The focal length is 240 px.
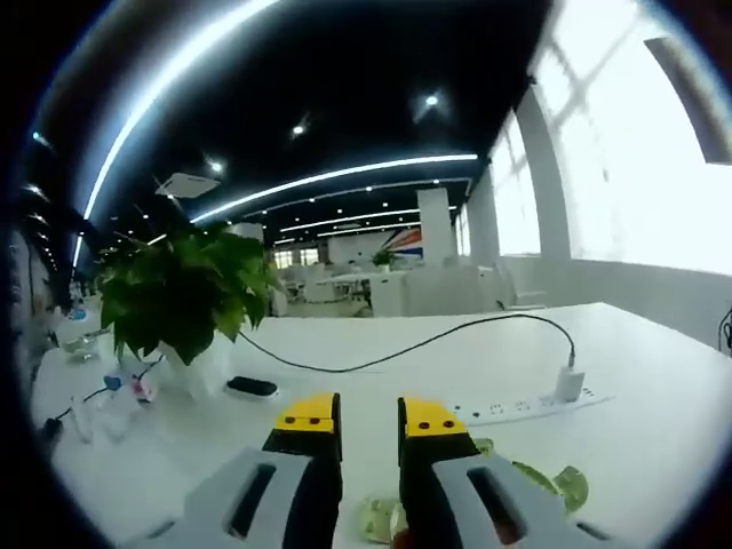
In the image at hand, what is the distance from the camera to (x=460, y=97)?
2.184 meters

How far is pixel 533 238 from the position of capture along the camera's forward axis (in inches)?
91.99

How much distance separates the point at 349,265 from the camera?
4833 mm

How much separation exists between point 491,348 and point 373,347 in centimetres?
29.9

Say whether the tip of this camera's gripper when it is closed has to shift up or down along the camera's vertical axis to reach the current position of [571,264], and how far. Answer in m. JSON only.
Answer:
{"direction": "up", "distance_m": 0.201}

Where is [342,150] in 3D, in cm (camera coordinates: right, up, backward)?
(-59.1, 209.4, -339.7)

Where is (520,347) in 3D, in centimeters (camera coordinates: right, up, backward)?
(33.3, -15.2, -48.8)

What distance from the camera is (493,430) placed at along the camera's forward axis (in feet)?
0.809

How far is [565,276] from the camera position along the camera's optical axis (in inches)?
64.26

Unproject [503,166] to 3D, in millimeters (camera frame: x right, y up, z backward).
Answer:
(1846, 1734, -2972)

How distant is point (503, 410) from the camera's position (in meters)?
0.284

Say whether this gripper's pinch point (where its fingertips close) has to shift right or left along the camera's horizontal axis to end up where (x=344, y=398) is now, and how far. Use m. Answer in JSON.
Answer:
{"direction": "left", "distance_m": 0.071}

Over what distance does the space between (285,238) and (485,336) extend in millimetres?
5078

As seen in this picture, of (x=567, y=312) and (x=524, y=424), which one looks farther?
(x=567, y=312)

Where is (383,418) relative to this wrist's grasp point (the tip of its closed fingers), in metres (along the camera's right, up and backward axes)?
(-0.006, -0.142, -0.187)

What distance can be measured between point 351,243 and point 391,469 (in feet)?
16.283

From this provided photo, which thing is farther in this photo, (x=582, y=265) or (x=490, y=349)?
(x=582, y=265)

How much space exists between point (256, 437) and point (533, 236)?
293.2 centimetres

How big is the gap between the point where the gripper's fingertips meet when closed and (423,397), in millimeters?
274

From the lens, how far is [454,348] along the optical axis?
0.554 m

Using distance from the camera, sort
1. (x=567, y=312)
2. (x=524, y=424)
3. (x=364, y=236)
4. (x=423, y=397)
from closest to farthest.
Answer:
(x=524, y=424)
(x=423, y=397)
(x=567, y=312)
(x=364, y=236)

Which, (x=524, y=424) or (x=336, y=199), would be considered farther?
(x=336, y=199)

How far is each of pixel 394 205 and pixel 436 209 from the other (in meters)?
0.928

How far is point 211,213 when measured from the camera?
4.278 m

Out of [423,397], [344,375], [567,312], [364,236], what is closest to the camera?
[423,397]

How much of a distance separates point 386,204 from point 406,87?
304.8 cm

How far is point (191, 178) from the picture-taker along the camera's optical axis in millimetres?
2499
